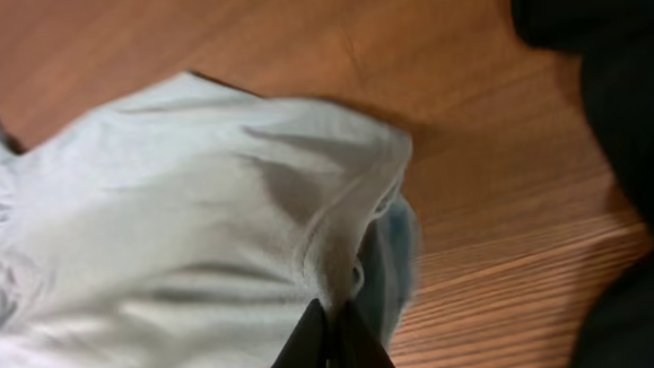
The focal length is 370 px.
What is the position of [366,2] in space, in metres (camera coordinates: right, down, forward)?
(0.031, -0.140, 0.280)

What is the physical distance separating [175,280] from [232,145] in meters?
0.145

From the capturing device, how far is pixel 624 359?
0.228 meters

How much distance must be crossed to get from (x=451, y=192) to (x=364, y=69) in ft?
0.380

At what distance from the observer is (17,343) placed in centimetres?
44.8

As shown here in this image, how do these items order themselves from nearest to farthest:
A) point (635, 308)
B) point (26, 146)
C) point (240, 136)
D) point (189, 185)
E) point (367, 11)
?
1. point (635, 308)
2. point (367, 11)
3. point (240, 136)
4. point (189, 185)
5. point (26, 146)

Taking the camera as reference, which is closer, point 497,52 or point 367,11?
point 497,52

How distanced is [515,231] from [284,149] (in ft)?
0.619

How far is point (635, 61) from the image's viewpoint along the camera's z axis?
8.16 inches

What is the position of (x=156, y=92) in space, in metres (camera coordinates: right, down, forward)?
(-0.166, -0.090, 0.357)

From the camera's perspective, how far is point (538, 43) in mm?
237

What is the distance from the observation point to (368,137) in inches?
11.24

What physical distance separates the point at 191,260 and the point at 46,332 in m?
0.234

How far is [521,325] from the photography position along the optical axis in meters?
0.261

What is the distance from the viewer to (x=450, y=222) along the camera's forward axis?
0.895 feet

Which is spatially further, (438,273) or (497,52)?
(438,273)

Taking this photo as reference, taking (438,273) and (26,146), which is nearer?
(438,273)

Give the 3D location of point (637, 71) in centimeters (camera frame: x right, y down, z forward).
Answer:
(18.1, -6.6, 20.8)

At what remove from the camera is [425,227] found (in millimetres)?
280

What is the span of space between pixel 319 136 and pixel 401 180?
75 millimetres

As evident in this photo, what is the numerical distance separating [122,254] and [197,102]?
7.18 inches

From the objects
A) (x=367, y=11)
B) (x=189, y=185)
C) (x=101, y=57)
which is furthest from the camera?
(x=101, y=57)

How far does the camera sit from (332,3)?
29.0cm
